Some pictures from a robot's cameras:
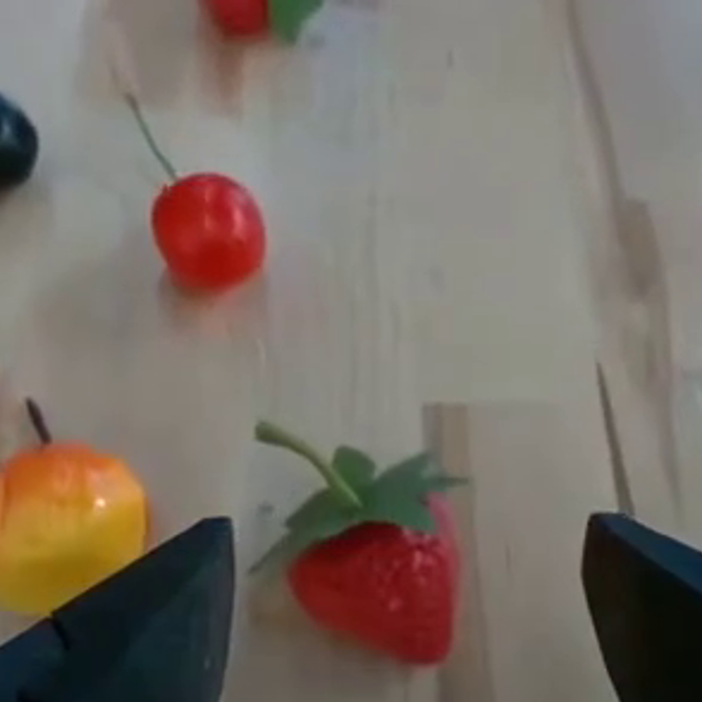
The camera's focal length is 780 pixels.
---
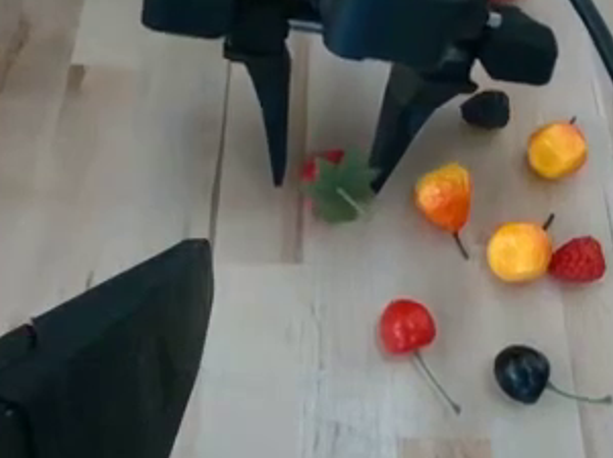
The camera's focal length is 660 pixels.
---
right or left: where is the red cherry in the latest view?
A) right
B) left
A
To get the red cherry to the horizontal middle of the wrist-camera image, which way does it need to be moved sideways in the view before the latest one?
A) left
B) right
B
